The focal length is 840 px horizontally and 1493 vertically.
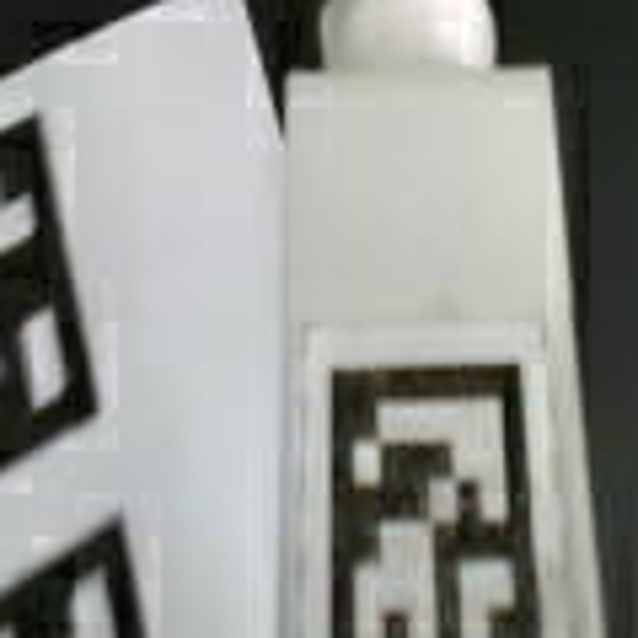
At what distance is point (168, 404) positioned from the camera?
17.4 cm

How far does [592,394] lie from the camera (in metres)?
0.175

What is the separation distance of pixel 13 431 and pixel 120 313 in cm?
2.4

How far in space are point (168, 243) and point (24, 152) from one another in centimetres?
3.4

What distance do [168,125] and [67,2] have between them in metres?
0.031

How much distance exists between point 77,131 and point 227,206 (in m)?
0.035

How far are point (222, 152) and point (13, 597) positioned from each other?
0.068m

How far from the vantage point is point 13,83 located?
7.71 inches

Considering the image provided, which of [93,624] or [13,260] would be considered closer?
[93,624]

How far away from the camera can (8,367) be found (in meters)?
0.175

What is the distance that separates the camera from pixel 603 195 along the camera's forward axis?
0.622ft

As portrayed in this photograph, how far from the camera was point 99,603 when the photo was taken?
0.161 m

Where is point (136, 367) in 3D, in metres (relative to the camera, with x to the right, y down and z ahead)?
(-0.037, 0.006, 0.176)

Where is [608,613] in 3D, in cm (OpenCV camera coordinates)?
(5.7, 3.3, 16.2)

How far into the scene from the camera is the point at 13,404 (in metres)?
0.173

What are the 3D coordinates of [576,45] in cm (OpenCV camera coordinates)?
(6.2, -3.7, 20.2)

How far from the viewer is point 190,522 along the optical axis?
0.167 metres

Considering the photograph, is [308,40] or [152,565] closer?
[152,565]

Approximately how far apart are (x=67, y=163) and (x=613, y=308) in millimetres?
121

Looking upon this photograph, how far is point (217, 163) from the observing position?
19.0 cm
